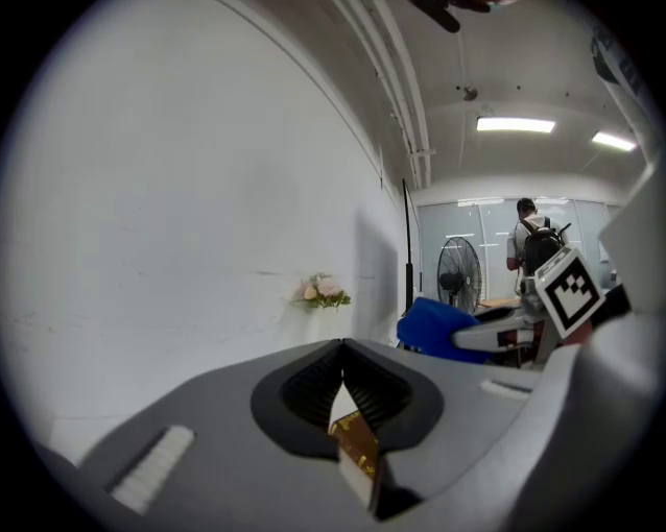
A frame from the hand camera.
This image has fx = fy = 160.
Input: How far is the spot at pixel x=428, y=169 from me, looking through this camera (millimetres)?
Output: I'd estimate 1935 millimetres.
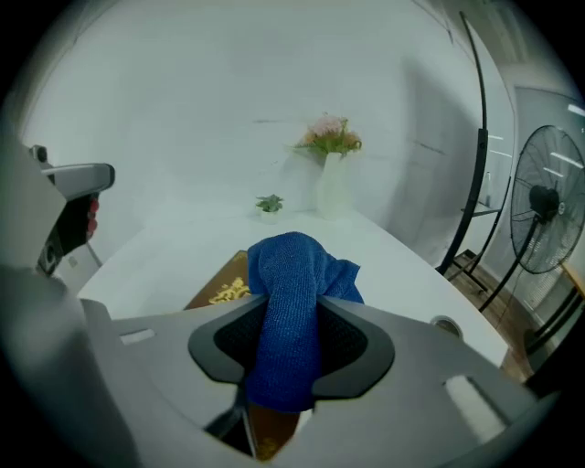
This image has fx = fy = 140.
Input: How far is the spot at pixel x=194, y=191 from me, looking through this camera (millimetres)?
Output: I'd estimate 416 millimetres.
